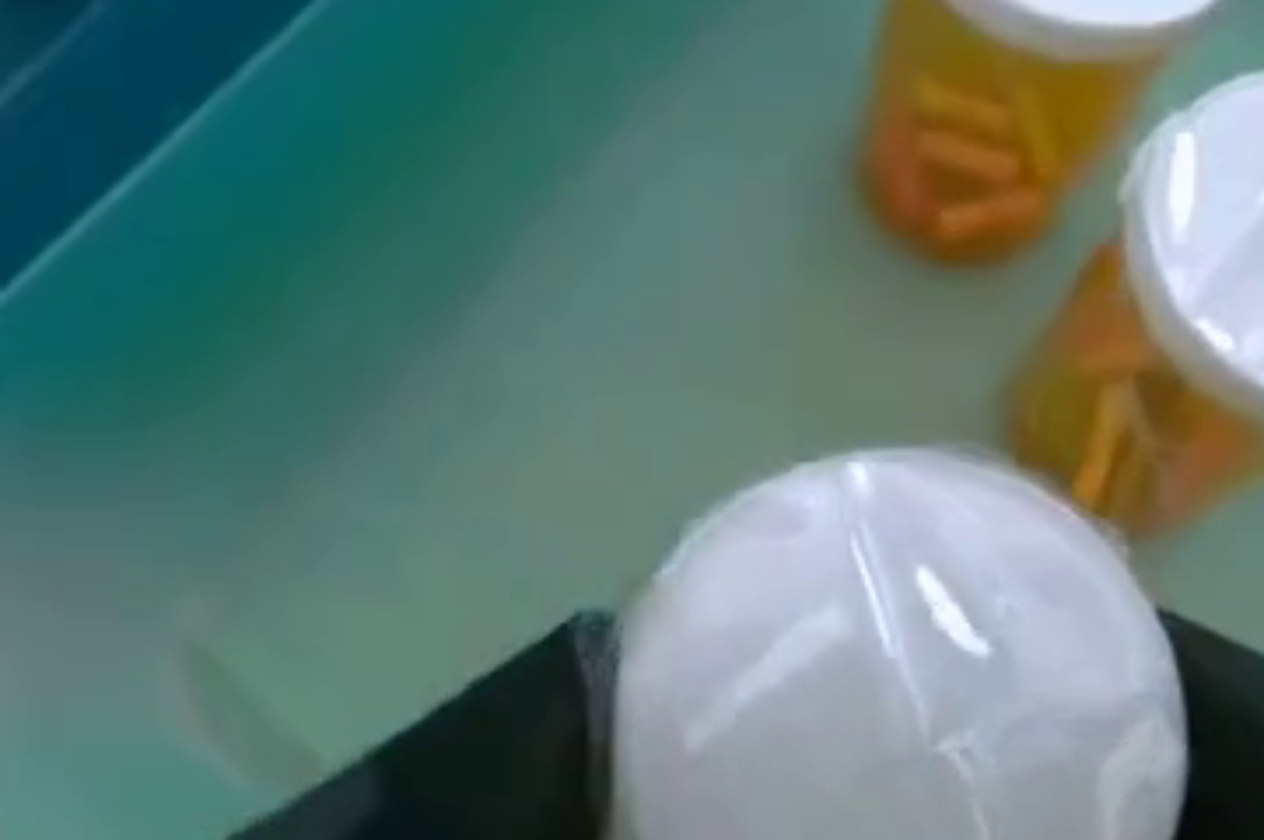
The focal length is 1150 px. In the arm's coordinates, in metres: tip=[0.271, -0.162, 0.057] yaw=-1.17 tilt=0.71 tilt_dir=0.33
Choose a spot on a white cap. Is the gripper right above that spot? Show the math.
White cap: at (894, 736)
Where the gripper would land: (902, 671)
Gap right in the image ≈ -0.003 m
Gap up in the image ≈ -0.007 m
Image right, in the arm's axes = (cos(yaw), sin(yaw)) = (cos(-1.17), sin(-1.17)) = (0.390, -0.921)
Image up, in the arm's axes = (-sin(yaw), cos(yaw)) = (0.921, 0.390)
Move = gap right * image right + gap up * image up = -0.003 * (0.390, -0.921) + (-0.007) * (0.921, 0.390) = (-0.008, 0.000) m
Goal = tip + move = (0.271, -0.162) + (-0.008, 0.000) = (0.263, -0.162) m
Distance to move = sqrt((-0.008)^2 + 0.000^2) = 0.008 m
Lined up (within 0.02 m)? 0.008 < 0.02, so yes
